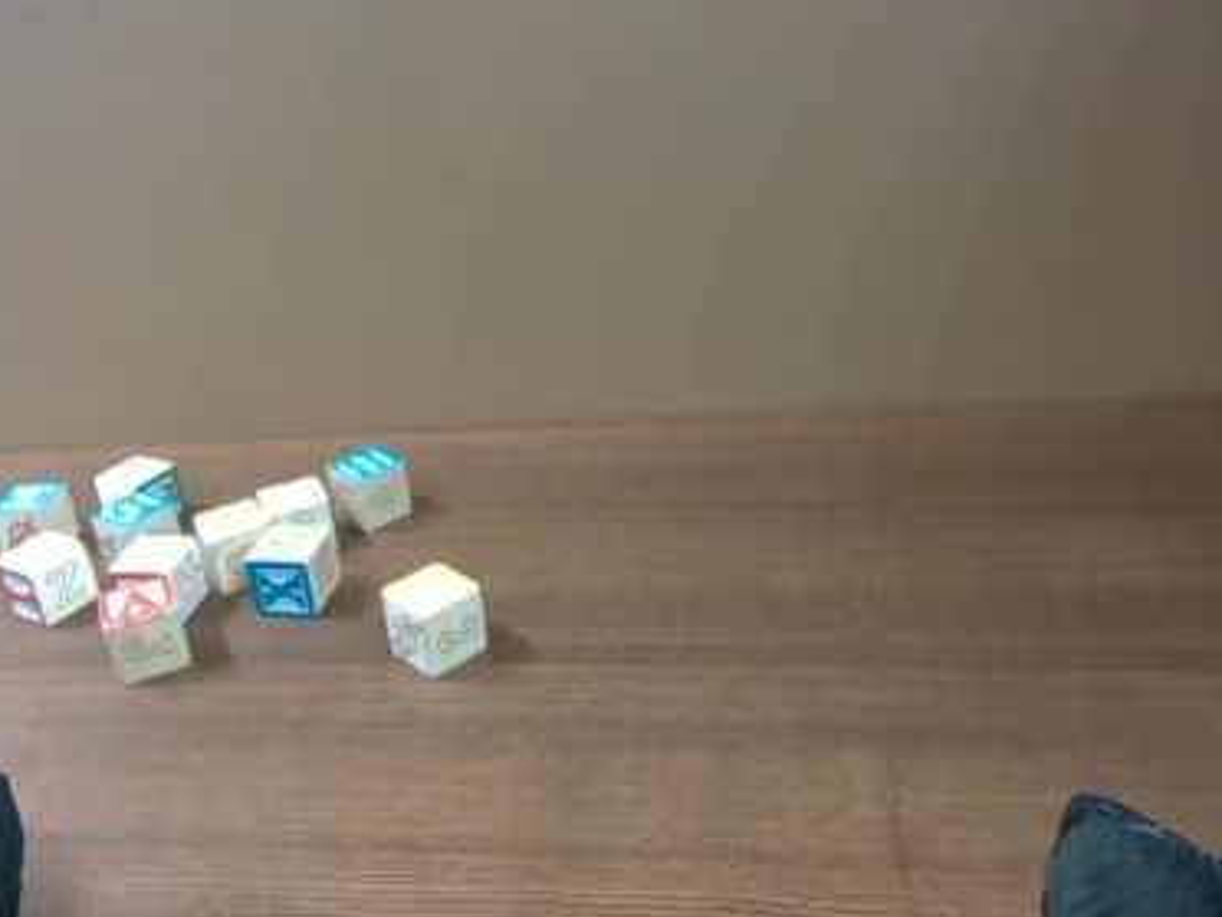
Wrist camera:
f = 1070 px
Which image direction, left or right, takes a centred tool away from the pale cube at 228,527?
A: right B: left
A: right
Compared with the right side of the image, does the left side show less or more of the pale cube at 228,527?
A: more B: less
A: more
